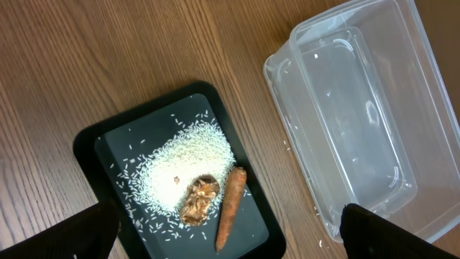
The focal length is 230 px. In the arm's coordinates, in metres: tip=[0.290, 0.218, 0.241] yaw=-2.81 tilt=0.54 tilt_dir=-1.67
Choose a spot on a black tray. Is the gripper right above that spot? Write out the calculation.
Black tray: at (104, 139)
Spot straight below the gripper: (188, 158)
Gap right in the image: about -0.111 m
Gap up in the image: about 0.027 m
Image right, in the arm's axes = (cos(yaw), sin(yaw)) = (cos(-2.81), sin(-2.81)) = (-0.946, -0.326)
Image up, in the arm's axes = (-sin(yaw), cos(yaw)) = (0.326, -0.946)
Move = gap right * image right + gap up * image up = -0.111 * (-0.946, -0.326) + 0.027 * (0.326, -0.946) = (0.114, 0.011) m
Target = tip + move = (0.290, 0.218) + (0.114, 0.011) = (0.404, 0.229) m
Length of the move = sqrt(0.114^2 + 0.011^2) = 0.115 m
Lined up (within 0.02 m)? 0.115 >= 0.02, so no
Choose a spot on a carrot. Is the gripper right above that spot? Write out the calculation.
Carrot: at (237, 175)
Spot straight below the gripper: (188, 158)
Gap right in the image: about 0.066 m
Gap up in the image: about -0.023 m
Image right, in the arm's axes = (cos(yaw), sin(yaw)) = (cos(-2.81), sin(-2.81)) = (-0.946, -0.326)
Image up, in the arm's axes = (-sin(yaw), cos(yaw)) = (0.326, -0.946)
Move = gap right * image right + gap up * image up = 0.066 * (-0.946, -0.326) + (-0.023) * (0.326, -0.946) = (-0.070, 0.000) m
Target = tip + move = (0.290, 0.218) + (-0.070, 0.000) = (0.220, 0.218) m
Length of the move = sqrt((-0.070)^2 + 0.000^2) = 0.070 m
Lined up (within 0.02 m)? 0.070 >= 0.02, so no
